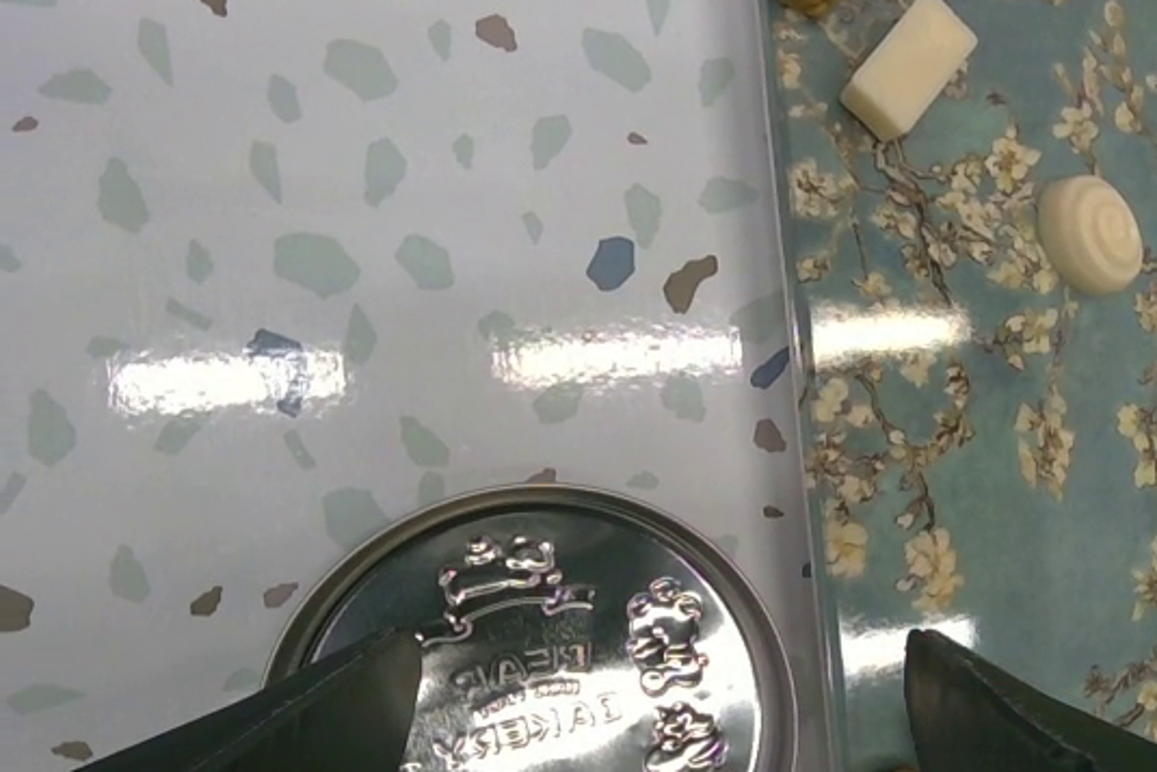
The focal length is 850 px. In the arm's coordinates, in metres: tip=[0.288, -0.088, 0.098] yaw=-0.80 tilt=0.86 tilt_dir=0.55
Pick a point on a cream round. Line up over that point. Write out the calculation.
Cream round: at (1091, 234)
Spot straight below the gripper: (593, 593)
Gap right in the image ≈ 0.143 m
Gap up in the image ≈ 0.104 m
Image right, in the arm's axes = (cos(yaw), sin(yaw)) = (cos(-0.80), sin(-0.80)) = (0.697, -0.717)
Image up, in the arm's axes = (-sin(yaw), cos(yaw)) = (0.717, 0.697)
Move = gap right · image right + gap up · image up = 0.143 · (0.697, -0.717) + 0.104 · (0.717, 0.697) = (0.174, -0.030) m
Goal = tip + move = (0.288, -0.088) + (0.174, -0.030) = (0.462, -0.118) m
Length of the move = √(0.174² + (-0.030)²) = 0.177 m
Lined up to begin with (within 0.02 m)? 0.177 ≥ 0.02, so no
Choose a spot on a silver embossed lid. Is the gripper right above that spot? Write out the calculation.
Silver embossed lid: at (565, 762)
Spot straight below the gripper: (593, 593)
Gap right in the image ≈ -0.008 m
Gap up in the image ≈ -0.045 m
Image right, in the arm's axes = (cos(yaw), sin(yaw)) = (cos(-0.80), sin(-0.80)) = (0.697, -0.717)
Image up, in the arm's axes = (-sin(yaw), cos(yaw)) = (0.717, 0.697)
Move = gap right · image right + gap up · image up = -0.008 · (0.697, -0.717) + (-0.045) · (0.717, 0.697) = (-0.038, -0.026) m
Goal = tip + move = (0.288, -0.088) + (-0.038, -0.026) = (0.250, -0.114) m
Length of the move = √((-0.038)² + (-0.026)²) = 0.046 m
Lined up (within 0.02 m)? 0.046 ≥ 0.02, so no
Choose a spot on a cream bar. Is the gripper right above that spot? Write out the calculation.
Cream bar: at (907, 63)
Spot straight below the gripper: (593, 593)
Gap right in the image ≈ 0.081 m
Gap up in the image ≈ 0.144 m
Image right, in the arm's axes = (cos(yaw), sin(yaw)) = (cos(-0.80), sin(-0.80)) = (0.697, -0.717)
Image up, in the arm's axes = (-sin(yaw), cos(yaw)) = (0.717, 0.697)
Move = gap right · image right + gap up · image up = 0.081 · (0.697, -0.717) + 0.144 · (0.717, 0.697) = (0.160, 0.042) m
Goal = tip + move = (0.288, -0.088) + (0.160, 0.042) = (0.448, -0.046) m
Length of the move = √(0.160² + 0.042²) = 0.165 m
Lined up (within 0.02 m)? 0.165 ≥ 0.02, so no
